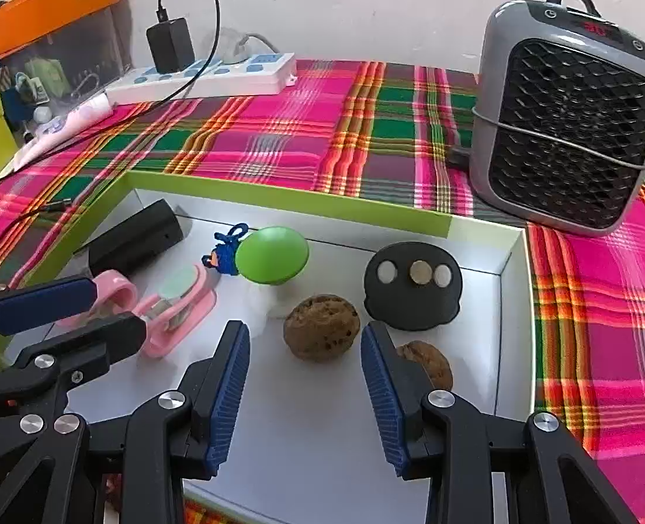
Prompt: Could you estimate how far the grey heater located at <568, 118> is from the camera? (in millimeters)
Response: 142 mm

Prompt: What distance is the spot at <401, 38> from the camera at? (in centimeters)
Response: 41.5 cm

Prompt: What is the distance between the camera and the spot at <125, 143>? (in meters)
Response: 0.306 m

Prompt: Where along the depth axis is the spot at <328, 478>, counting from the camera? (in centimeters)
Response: 12.1 cm

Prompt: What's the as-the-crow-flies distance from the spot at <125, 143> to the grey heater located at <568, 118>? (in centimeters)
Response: 36.5 cm

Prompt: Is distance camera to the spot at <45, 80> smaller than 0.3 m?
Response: no

